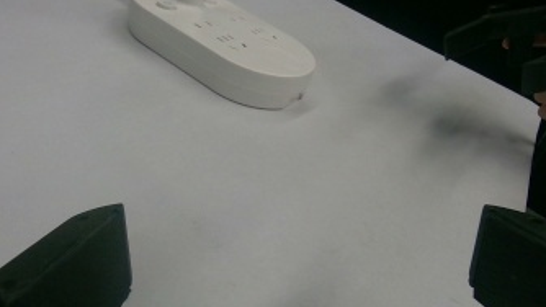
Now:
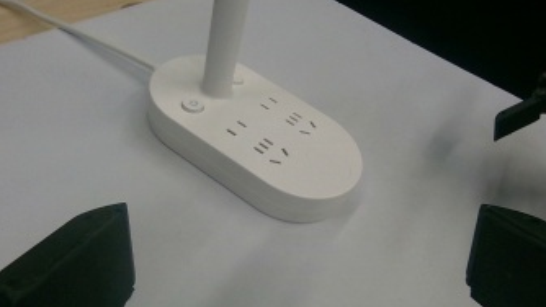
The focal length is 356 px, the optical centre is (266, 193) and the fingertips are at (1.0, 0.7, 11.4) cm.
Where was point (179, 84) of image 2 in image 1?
out of view
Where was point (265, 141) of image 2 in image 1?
[228, 36]
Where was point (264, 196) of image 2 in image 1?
[221, 74]
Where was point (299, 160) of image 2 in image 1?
[258, 52]
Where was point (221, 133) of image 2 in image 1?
[189, 24]
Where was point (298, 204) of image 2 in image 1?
[254, 80]
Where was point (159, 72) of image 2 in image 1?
out of view
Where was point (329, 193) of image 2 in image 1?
[284, 73]
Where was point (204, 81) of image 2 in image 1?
out of view
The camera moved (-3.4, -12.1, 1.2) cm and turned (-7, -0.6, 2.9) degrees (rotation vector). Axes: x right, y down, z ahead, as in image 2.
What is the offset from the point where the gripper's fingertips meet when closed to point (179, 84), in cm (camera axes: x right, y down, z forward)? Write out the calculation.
Match in image 1: out of view, so can't triangulate
Depth by eye ≈ 27.1 cm
Right of the camera = (x - centre x) · depth / focal length = (179 - 266) · 27.1 / 356 = -6.6 cm
Down from the camera = (y - centre y) · depth / focal length = (84 - 193) · 27.1 / 356 = -8.3 cm
From the fingertips = (right, down, depth) - fingertips = (-6.6, -8.3, 27.1) - (1.0, 0.7, 11.4) = (-7.6, -9.0, 15.7) cm
Between the fingers? no
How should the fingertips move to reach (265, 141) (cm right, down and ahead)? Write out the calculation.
Match in image 1: (228, 36)
Lens distortion: small
With the camera's turn undone = (228, 36) rotated by (7, 0.6, -2.9) degrees = (220, -17)
Shift in y = -17 - 141 = -158 px
Pixels from centre = -17 - 193 = -210 px
Depth = (focal length · move down - pixels from centre · move ahead) / shift = (356 · (-12.1) - (-210) · 1.2) / (-158) = (-4307.6 - (-252)) / (-158) = -4055.6 / (-158) = 25.7 cm
Right of the camera = (x - centre x) · depth / focal length = (265 - 266) · 25.7 / 356 = -0.1 cm
Down from the camera = (y - centre y) · depth / focal length = (141 - 193) · 25.7 / 356 = -3.8 cm
From the fingertips = (right, down, depth) - fingertips = (-0.1, -3.8, 25.7) - (1.0, 0.7, 11.4) = (-1.1, -4.5, 14.3) cm
Between the fingers? no
